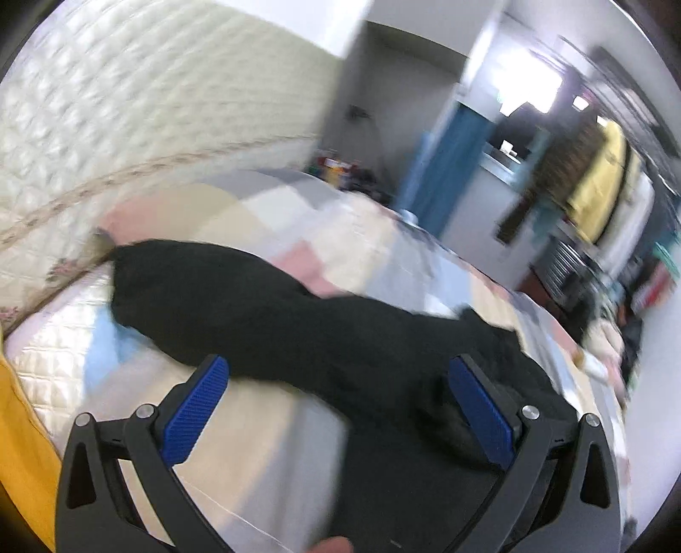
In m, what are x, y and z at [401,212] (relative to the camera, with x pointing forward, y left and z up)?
(1.049, -0.267, 0.282)

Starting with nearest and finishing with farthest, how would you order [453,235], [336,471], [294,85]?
[336,471] → [294,85] → [453,235]

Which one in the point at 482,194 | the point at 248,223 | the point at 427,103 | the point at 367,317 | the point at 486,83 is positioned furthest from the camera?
the point at 482,194

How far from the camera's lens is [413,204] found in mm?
2006

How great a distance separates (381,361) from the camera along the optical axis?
1.075 ft

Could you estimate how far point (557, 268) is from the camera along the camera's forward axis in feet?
5.109

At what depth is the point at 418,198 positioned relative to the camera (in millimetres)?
1968

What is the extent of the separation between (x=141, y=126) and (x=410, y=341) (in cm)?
59.4

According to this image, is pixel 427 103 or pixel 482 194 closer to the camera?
pixel 427 103

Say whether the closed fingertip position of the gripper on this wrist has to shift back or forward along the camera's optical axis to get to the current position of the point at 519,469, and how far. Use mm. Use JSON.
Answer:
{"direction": "back", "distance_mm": 90}

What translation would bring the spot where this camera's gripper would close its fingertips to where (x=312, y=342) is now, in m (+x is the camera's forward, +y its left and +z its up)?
(0.167, 0.028, -0.038)

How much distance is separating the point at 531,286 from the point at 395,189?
1.623m

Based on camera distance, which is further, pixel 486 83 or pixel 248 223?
pixel 486 83

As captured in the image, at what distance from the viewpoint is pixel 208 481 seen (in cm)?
19.2

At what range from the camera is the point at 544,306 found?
1.587 metres

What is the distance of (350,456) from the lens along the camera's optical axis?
263 mm

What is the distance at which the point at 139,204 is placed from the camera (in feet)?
1.164

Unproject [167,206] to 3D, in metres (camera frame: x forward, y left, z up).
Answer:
(0.383, 0.303, 0.132)

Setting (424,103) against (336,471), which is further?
(424,103)

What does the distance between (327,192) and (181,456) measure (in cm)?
67.9

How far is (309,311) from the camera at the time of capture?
314mm

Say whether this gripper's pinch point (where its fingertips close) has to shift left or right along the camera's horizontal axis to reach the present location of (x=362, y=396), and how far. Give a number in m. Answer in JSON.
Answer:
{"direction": "right", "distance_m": 0.031}

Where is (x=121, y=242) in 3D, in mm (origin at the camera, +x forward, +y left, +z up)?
(322, 357, 62)

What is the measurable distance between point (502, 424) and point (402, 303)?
507 mm

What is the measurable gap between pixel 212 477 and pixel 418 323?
403 mm

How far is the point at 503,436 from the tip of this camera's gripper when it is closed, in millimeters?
90

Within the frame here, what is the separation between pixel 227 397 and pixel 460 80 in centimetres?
147.3
